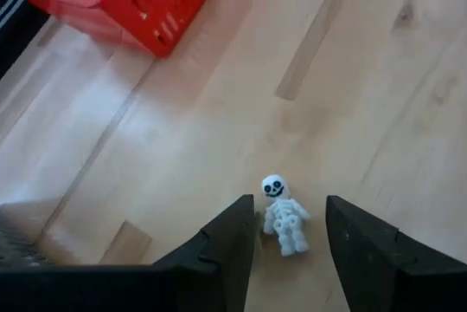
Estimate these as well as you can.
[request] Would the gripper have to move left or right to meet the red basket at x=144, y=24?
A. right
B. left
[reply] B. left
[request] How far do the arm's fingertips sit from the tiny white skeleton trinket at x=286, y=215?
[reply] 1.0 centimetres.
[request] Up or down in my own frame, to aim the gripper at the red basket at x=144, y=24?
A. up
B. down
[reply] A. up
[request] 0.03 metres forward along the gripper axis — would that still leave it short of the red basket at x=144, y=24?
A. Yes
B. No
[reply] A. Yes
